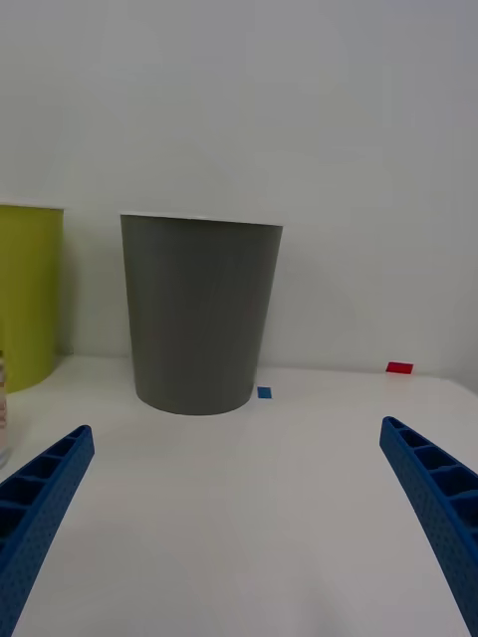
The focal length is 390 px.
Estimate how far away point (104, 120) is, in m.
0.54
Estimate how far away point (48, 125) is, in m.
0.54
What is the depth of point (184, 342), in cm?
43.5
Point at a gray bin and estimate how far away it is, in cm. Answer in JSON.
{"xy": [199, 311], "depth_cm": 42.3}
